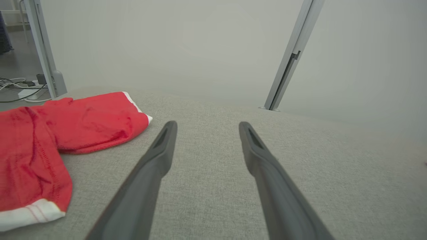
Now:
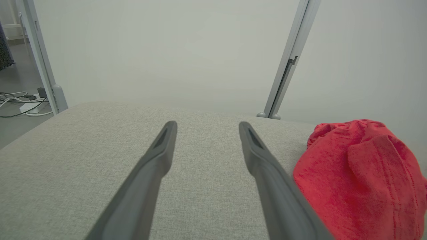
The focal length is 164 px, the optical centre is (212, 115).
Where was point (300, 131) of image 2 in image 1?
[301, 122]
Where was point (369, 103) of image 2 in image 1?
[368, 101]
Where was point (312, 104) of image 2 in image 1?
[312, 100]
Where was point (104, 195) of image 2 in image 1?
[109, 171]
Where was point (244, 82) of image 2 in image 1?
[246, 75]
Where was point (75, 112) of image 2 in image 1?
[78, 95]
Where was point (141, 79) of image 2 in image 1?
[143, 68]
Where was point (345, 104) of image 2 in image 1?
[345, 101]
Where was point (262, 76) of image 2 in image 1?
[265, 69]
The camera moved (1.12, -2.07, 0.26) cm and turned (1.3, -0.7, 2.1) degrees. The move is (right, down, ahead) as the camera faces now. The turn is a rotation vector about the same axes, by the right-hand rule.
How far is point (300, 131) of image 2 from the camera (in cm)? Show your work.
Match in image 1: (301, 122)
Lens distortion: small
Corrected for the turn = (301, 122) rotated by (-1.3, 0.7, -2.1) degrees = (304, 122)
Shift in y = 122 − 131 = -9 px, too small to triangulate
Depth by eye ≈ 40.3 cm
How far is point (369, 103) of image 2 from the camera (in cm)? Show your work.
Match in image 1: (368, 101)
Lens distortion: too large to triangulate
Depth by eye ≈ 70.7 cm
